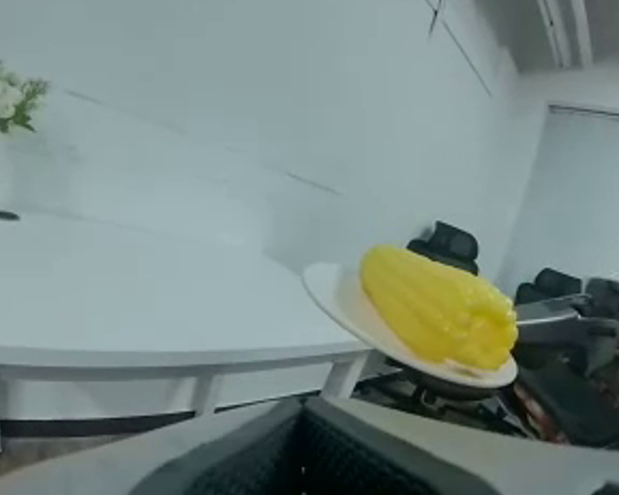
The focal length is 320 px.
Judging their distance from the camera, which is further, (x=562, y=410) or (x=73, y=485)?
(x=562, y=410)

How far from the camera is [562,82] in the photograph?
215.3 centimetres

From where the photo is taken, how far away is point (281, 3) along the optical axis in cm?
94.5

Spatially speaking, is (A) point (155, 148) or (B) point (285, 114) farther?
(B) point (285, 114)

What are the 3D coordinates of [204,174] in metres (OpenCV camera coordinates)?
(-0.331, -0.231, 0.978)

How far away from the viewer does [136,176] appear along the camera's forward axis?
0.842 meters

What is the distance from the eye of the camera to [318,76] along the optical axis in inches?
44.68

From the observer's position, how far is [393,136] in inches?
59.58

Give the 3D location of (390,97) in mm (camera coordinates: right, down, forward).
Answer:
(388, -707, 1426)

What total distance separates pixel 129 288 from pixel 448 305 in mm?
511

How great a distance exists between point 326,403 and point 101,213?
93.2cm

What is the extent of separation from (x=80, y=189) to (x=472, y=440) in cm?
96.8

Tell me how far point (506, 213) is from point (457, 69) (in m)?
1.242

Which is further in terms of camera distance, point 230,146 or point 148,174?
point 230,146

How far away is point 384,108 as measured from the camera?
4.653 ft

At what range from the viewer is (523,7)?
2.236 metres

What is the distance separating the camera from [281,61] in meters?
1.023

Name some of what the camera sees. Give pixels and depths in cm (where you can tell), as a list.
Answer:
- table (56,305): 35.9 cm
- plate (343,305)
- corn (440,309): 15.3 cm
